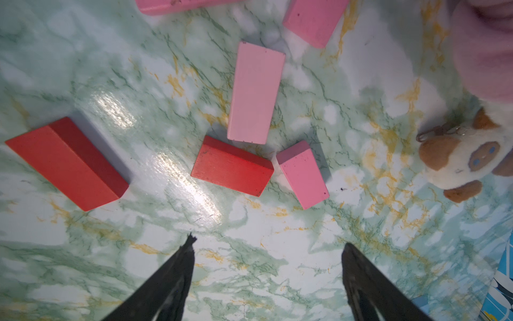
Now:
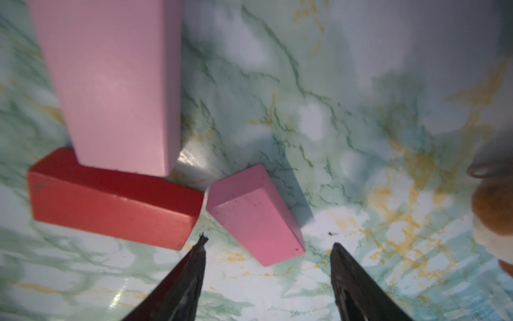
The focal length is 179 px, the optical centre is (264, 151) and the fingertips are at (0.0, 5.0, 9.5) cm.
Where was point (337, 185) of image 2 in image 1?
[344, 152]
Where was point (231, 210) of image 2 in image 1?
[292, 164]
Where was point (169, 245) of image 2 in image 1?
[253, 193]
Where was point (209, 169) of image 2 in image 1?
[275, 145]
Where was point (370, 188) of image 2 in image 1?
[363, 153]
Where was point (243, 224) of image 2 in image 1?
[297, 174]
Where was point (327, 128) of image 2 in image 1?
[338, 117]
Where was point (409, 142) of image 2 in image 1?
[381, 122]
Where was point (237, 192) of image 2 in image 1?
[296, 153]
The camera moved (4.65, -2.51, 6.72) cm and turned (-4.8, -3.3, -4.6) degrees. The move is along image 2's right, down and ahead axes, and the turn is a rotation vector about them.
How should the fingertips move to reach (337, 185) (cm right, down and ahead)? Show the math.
In image 1: (344, 152)
Lens distortion: small
Corrected for the turn = (344, 152) rotated by (4.8, 3.3, 4.6) degrees = (357, 144)
Disparity in y = 144 - 185 = -41 px
Pixels from centre = 144 - 151 = -7 px
Depth = (focal length · move down - pixels from centre · move ahead) / disparity = (179 · (-2.51) - (-7) · 6.72) / (-41) = (-449.29 - (-47.04)) / (-41) = -402.25 / (-41) = 9.8 cm
Right of the camera ≈ 4.0 cm
Down from the camera ≈ 1.7 cm
Offset = (right, down, depth) - fingertips = (4.0, 1.7, 9.8) - (0.0, 5.0, 9.5) = (4.0, -3.3, 0.3) cm
Would closing now pinch that exact spot? no
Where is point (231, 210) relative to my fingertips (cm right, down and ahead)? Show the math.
In image 1: (292, 164)
Lens distortion: small
Corrected for the turn = (292, 164) rotated by (4.8, 3.3, 4.6) degrees = (302, 152)
Disparity in x = 302 - 231 = 71 px
Pixels from centre = 302 - 264 = 38 px
Depth = (focal length · move right - pixels from centre · move ahead) / disparity = (179 · 4.65 - 38 · 6.72) / 71 = (832.35 - 255.36) / 71 = 576.99 / 71 = 8.1 cm
Right of the camera ≈ -1.5 cm
Down from the camera ≈ 2.5 cm
Offset = (right, down, depth) - fingertips = (-1.5, 2.5, 8.1) - (0.0, 5.0, 9.5) = (-1.5, -2.5, -1.4) cm
Would closing now pinch that exact spot? no
